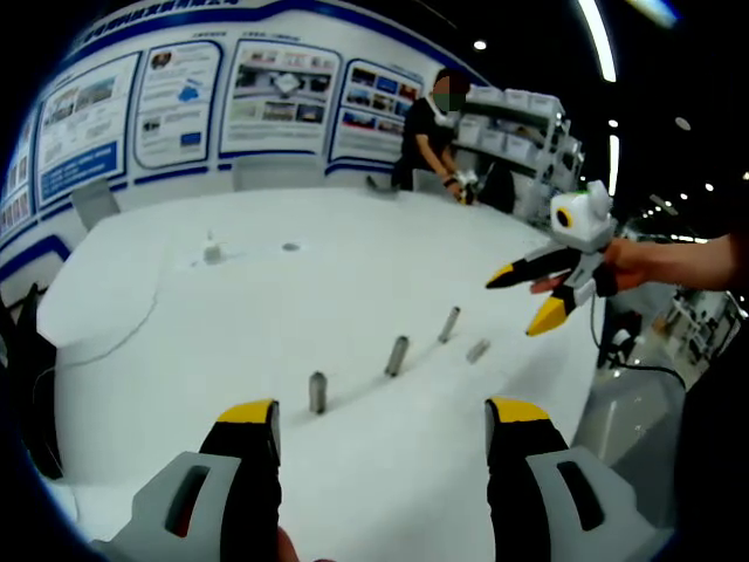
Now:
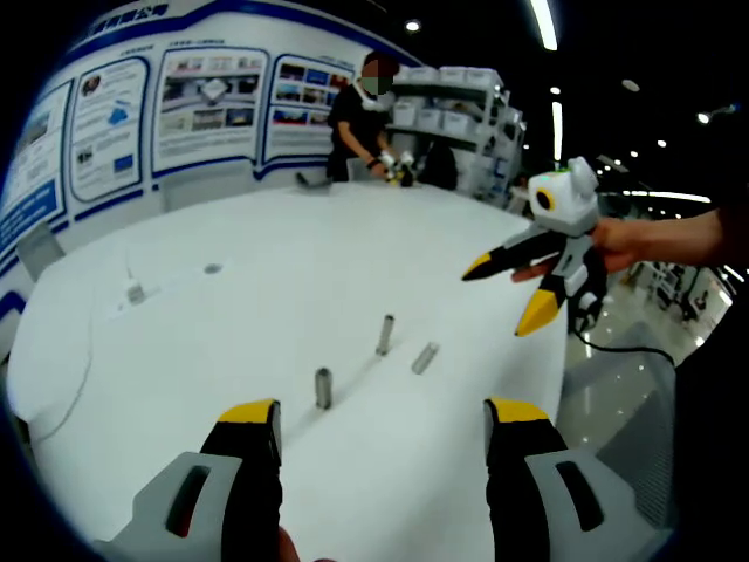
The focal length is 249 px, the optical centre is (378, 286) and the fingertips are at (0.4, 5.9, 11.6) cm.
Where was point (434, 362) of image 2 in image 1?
[484, 355]
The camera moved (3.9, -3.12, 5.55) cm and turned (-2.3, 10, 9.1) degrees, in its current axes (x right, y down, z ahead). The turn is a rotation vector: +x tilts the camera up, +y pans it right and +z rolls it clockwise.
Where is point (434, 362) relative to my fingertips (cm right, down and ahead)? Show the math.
Same point in image 1: (484, 355)
Lens distortion: small
Without the rotation = (484, 355) rotated by (2.3, -10, -9.1) degrees = (443, 328)
Parallax in y = 328 − 362 = -34 px
Pixels from centre = 328 − 286 = 42 px
Depth = (focal length × move down − pixels from centre × move ahead) / parallax = (249 × (-3.12) − 42 × 5.55) / (-34) = (-776.88 − 233.1) / (-34) = -1009.98 / (-34) = 29.7 cm
Right of the camera ≈ 7.0 cm
Down from the camera ≈ 9.5 cm
From the fingertips = (right, down, depth) − fingertips = (7.0, 9.5, 29.7) − (0.4, 5.9, 11.6) = (6.6, 3.6, 18.1) cm
Between the fingers? no
